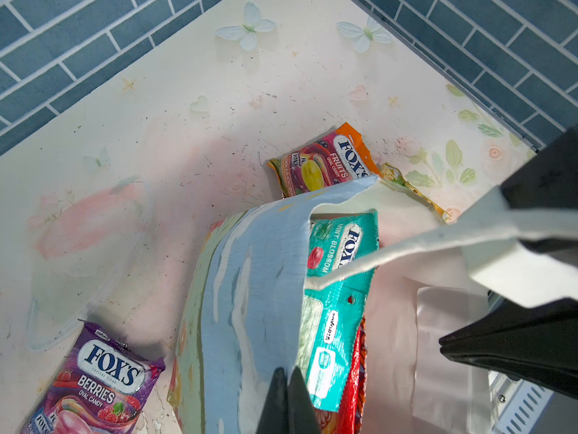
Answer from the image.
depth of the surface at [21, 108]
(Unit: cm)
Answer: 40.5 centimeters
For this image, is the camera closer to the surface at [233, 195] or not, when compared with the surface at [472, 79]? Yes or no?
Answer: Yes
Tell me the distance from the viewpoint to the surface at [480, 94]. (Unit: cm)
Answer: 52.8 centimeters
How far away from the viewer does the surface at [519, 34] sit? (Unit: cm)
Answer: 43.5 centimeters
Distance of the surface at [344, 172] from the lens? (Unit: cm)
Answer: 38.0 centimeters
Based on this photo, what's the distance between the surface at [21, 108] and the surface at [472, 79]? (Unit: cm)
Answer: 82.8 centimeters
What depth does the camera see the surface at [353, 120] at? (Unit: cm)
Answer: 45.3 centimeters
